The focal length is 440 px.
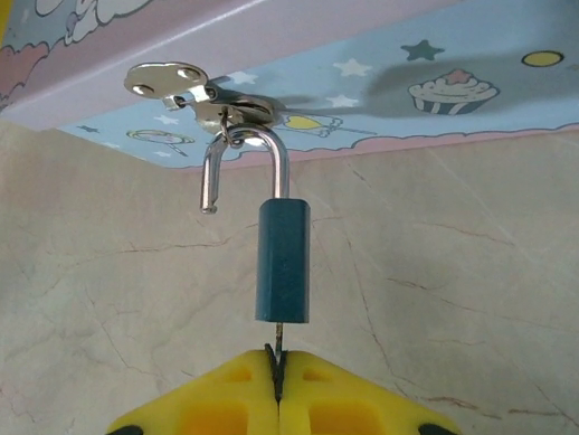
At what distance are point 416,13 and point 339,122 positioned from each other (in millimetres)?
49

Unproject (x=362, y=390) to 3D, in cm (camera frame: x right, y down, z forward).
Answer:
(1.2, 2.9, 7.4)

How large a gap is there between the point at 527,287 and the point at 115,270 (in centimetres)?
17.4

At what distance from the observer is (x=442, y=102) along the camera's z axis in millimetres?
95

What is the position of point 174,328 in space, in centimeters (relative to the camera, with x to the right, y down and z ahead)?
(-4.5, 4.4, 17.2)

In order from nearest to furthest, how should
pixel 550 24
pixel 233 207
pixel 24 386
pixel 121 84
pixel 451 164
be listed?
1. pixel 550 24
2. pixel 121 84
3. pixel 451 164
4. pixel 233 207
5. pixel 24 386

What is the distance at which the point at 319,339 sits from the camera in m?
0.131

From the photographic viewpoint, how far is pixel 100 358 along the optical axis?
0.658 feet

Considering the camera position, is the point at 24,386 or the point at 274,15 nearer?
the point at 274,15

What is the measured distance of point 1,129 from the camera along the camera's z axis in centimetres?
37.0

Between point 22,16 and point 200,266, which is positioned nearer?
point 22,16

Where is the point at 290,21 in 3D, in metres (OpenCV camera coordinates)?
(0.000, -0.031, 0.068)

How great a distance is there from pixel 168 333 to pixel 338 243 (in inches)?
3.31

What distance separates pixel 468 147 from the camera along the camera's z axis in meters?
0.116

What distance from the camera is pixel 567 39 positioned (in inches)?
2.76

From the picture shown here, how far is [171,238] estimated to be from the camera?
0.609 ft

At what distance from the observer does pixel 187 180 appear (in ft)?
0.615

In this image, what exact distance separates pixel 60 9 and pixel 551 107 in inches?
4.70

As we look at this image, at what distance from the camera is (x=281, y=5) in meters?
0.065

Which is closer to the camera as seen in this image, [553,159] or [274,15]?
[274,15]

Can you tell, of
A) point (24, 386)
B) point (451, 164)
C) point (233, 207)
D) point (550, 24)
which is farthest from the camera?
point (24, 386)

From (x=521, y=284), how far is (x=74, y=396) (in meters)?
0.202

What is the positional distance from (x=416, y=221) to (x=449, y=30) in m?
0.059
